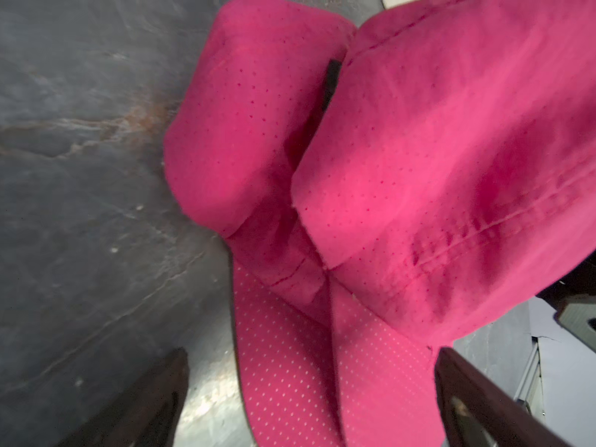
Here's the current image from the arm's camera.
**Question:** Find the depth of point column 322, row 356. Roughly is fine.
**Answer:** about 120 mm

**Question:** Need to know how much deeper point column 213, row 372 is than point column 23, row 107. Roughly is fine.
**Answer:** about 30 mm

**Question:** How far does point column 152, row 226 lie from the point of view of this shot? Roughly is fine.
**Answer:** about 96 mm

